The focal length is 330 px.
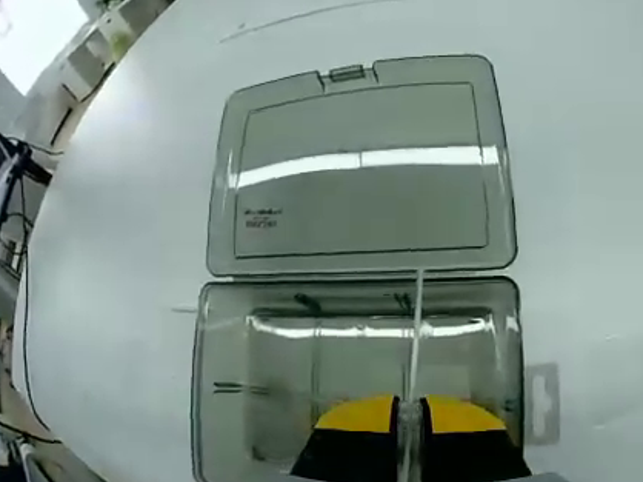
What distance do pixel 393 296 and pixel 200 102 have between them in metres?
0.33

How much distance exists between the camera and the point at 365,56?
28.5cm

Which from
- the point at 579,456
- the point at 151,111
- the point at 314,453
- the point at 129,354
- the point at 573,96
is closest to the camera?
the point at 314,453

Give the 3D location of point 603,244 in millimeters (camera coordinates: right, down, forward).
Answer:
(173, 0, 145)

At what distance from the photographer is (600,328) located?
12.9 centimetres

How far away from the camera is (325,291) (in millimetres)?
165

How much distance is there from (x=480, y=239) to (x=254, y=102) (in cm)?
15.6

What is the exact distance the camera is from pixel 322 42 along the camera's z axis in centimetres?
32.2

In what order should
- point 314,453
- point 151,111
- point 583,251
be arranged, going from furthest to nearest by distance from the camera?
point 151,111, point 583,251, point 314,453

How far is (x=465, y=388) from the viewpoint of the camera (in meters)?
0.15

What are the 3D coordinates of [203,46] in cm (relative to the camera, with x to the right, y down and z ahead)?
(-21.3, -31.2, 44.2)

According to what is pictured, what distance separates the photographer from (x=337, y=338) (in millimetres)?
184

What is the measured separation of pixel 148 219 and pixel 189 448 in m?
0.21

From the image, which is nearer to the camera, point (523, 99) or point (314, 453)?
point (314, 453)

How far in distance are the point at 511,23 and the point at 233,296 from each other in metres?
0.37

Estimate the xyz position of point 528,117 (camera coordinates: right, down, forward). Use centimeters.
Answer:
(15.3, -9.8, 19.8)

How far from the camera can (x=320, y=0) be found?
383mm

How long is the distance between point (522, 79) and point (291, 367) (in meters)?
0.29

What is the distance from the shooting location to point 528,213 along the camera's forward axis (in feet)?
0.57

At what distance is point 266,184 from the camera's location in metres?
0.19

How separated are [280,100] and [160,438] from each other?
0.854 feet

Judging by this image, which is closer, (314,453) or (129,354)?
(314,453)
